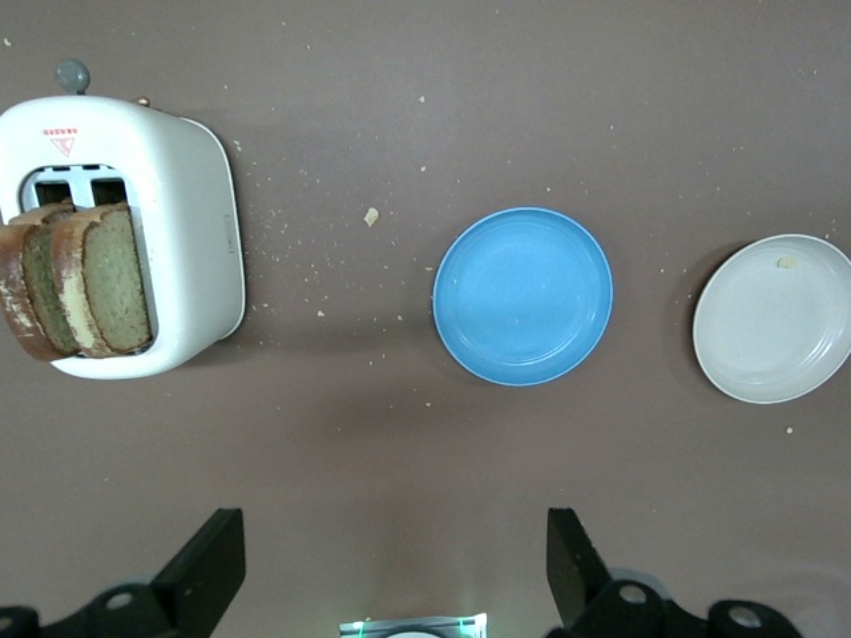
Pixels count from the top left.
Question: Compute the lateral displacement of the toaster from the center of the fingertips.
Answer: 0.246 metres left.

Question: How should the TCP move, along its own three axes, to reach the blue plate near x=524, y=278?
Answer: 0.116 metres right, 0.078 metres up, 0.424 metres forward.

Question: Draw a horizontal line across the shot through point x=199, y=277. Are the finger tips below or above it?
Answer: Below.

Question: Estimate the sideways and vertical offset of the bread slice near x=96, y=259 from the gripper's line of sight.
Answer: 0.219 metres left, 0.090 metres up.

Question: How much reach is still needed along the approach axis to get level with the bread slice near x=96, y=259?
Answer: 0.196 metres.

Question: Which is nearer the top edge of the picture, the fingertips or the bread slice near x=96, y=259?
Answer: The bread slice near x=96, y=259.

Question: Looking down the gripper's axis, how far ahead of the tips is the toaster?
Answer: 0.235 metres.

